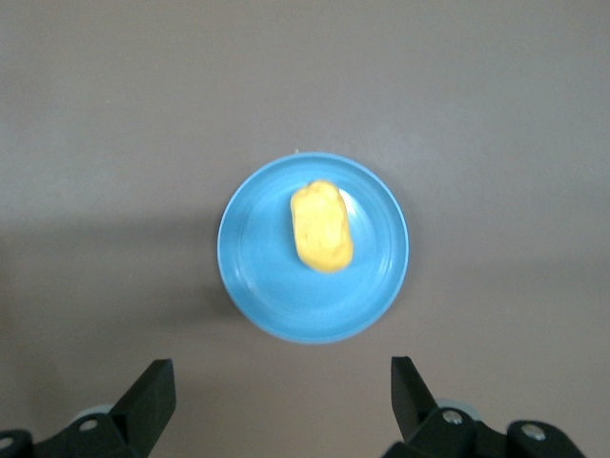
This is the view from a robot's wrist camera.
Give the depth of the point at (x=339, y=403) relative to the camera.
About 42.5 centimetres
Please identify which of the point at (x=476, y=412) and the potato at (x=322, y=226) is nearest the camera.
The potato at (x=322, y=226)
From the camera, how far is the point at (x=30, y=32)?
About 38.7 centimetres
